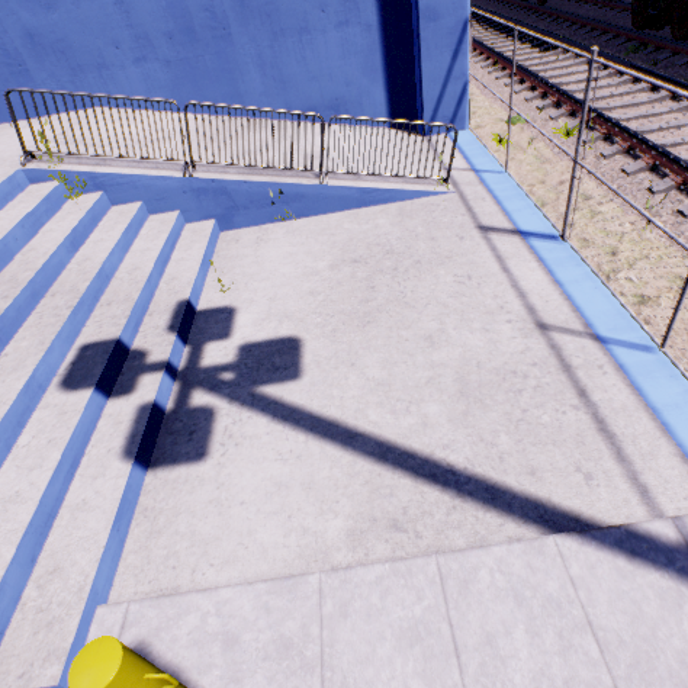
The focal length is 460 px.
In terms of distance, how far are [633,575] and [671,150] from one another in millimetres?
7612

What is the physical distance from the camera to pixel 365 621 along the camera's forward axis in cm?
292

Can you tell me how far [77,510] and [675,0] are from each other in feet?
53.6

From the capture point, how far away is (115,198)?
756cm

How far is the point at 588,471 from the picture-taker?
11.6ft

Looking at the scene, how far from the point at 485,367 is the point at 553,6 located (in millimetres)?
22443

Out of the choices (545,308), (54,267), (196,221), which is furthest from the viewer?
(196,221)

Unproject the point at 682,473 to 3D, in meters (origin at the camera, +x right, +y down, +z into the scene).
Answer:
(2.59, 0.99, 3.39)

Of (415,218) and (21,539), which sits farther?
(415,218)

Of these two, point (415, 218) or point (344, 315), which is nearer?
point (344, 315)

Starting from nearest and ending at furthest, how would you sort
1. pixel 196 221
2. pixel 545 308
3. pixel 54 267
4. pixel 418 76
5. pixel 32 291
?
pixel 545 308 → pixel 32 291 → pixel 54 267 → pixel 196 221 → pixel 418 76

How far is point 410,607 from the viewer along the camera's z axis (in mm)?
2939

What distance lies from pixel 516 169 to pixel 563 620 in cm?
747

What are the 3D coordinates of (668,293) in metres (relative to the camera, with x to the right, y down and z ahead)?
(3.63, -0.56, 5.04)

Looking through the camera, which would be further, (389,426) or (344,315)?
(344,315)

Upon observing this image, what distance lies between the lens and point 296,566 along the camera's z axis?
338 cm

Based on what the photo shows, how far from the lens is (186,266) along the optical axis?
6.74 meters

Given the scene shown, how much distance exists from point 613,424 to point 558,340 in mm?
1138

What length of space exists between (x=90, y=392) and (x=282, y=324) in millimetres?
2151

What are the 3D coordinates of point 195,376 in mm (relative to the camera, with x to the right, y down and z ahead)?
(-1638, 368, 5230)

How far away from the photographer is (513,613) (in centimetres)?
281

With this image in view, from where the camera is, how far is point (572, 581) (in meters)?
2.88

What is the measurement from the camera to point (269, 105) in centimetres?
1001
